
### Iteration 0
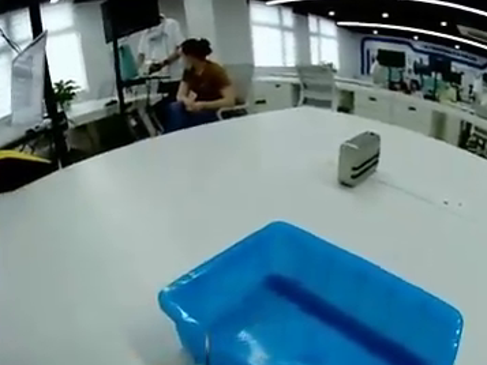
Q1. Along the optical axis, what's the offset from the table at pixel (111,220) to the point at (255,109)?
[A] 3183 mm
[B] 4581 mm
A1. [A] 3183 mm

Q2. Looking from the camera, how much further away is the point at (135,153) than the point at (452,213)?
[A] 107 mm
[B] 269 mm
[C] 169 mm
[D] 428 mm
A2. [B] 269 mm


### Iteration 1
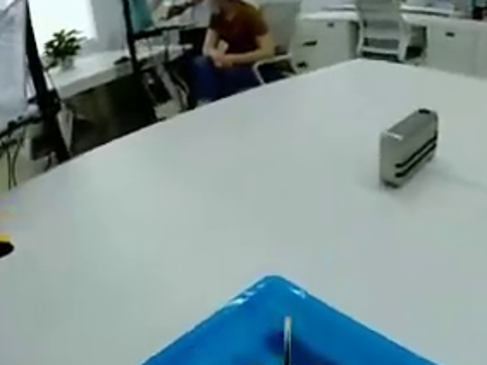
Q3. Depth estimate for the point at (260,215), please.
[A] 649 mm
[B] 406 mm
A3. [B] 406 mm

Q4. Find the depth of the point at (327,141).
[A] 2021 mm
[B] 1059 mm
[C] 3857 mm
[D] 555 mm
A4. [D] 555 mm

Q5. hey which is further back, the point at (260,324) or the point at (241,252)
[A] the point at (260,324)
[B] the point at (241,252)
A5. [B] the point at (241,252)

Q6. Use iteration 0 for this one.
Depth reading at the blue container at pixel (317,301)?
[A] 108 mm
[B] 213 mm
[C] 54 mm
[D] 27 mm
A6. [B] 213 mm

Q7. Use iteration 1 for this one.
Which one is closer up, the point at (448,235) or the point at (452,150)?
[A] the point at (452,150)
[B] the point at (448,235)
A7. [B] the point at (448,235)


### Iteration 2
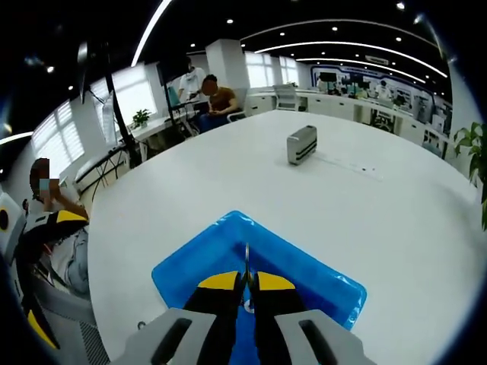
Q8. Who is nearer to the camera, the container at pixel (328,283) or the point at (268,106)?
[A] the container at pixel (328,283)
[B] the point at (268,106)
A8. [A] the container at pixel (328,283)

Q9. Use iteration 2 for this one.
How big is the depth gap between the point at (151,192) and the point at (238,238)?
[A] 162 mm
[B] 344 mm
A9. [A] 162 mm


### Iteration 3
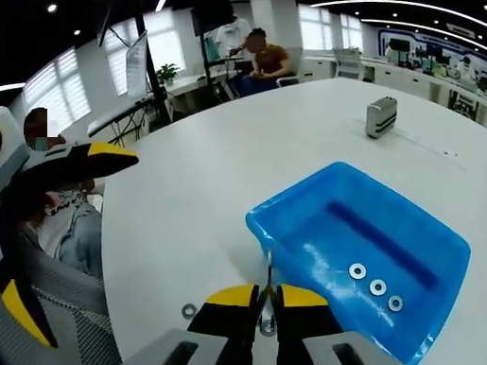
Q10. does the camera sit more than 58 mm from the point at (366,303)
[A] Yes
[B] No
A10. [A] Yes

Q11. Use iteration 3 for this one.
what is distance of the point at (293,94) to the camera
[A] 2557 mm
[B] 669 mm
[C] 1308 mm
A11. [B] 669 mm

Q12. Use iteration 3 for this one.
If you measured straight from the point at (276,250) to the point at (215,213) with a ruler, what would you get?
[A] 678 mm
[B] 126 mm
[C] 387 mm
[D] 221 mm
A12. [B] 126 mm

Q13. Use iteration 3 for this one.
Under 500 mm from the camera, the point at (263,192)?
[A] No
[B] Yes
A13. [B] Yes

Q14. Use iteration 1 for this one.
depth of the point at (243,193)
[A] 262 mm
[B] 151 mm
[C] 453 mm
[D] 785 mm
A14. [C] 453 mm

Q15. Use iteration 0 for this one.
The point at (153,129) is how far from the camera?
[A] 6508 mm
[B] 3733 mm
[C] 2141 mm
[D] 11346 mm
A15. [C] 2141 mm

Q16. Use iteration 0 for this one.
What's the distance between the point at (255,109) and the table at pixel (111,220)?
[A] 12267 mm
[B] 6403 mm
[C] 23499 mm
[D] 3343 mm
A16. [D] 3343 mm

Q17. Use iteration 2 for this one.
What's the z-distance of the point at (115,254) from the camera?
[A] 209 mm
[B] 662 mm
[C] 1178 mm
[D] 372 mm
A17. [A] 209 mm

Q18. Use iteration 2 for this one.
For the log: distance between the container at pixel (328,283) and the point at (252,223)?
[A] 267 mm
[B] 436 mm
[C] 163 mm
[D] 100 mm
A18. [D] 100 mm

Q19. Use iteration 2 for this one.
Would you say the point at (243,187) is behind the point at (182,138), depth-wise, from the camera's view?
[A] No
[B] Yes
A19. [A] No

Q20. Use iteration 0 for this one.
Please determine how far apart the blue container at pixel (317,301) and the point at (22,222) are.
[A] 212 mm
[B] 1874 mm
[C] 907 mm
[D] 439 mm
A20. [D] 439 mm

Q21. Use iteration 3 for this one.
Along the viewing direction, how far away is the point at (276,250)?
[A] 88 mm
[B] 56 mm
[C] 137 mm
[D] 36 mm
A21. [C] 137 mm

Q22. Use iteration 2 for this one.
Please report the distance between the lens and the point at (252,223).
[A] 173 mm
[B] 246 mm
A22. [A] 173 mm

